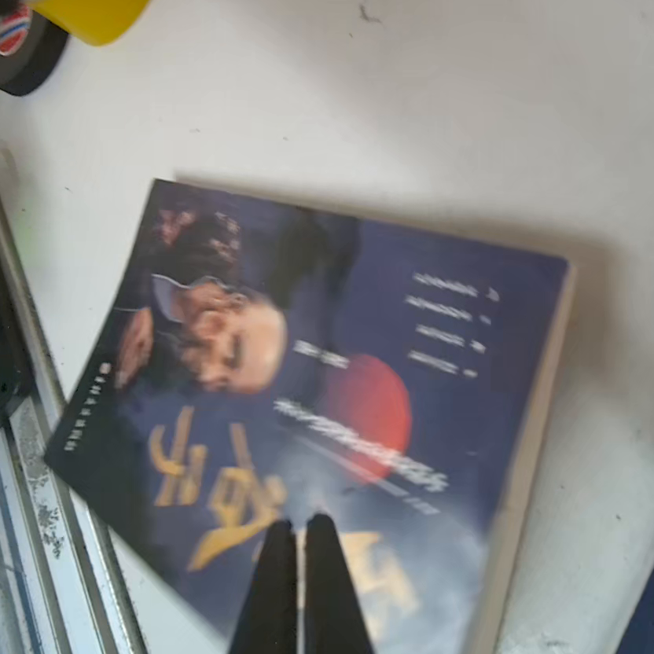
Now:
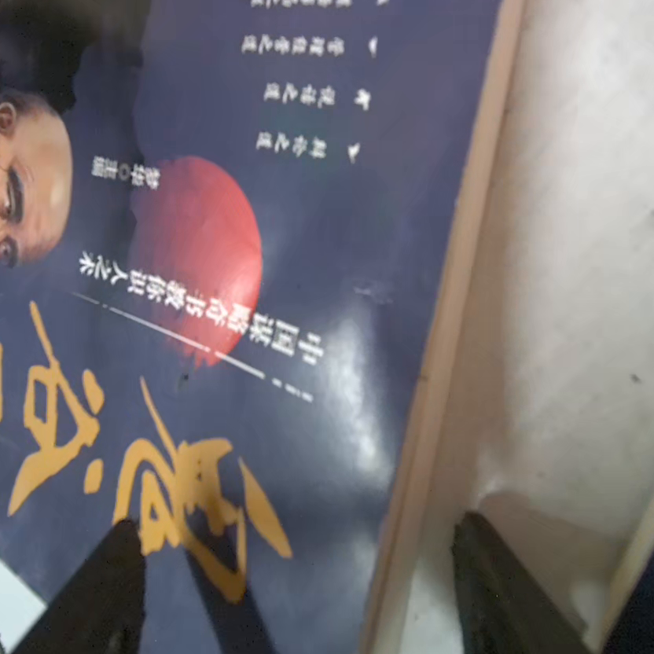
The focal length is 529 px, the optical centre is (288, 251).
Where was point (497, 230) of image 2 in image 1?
[556, 426]
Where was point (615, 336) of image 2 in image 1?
[619, 493]
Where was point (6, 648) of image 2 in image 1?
out of view
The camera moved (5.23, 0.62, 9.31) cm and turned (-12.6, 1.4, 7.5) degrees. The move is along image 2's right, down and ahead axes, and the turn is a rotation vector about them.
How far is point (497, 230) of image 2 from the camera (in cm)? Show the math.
Same point in image 1: (556, 426)
Lens distortion: small, but non-square pixels can throw off triangulation
Estimated depth ~ 9.3 cm
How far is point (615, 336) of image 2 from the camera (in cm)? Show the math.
Same point in image 1: (619, 493)
Lens distortion: small, but non-square pixels can throw off triangulation
Estimated depth ~ 8.5 cm
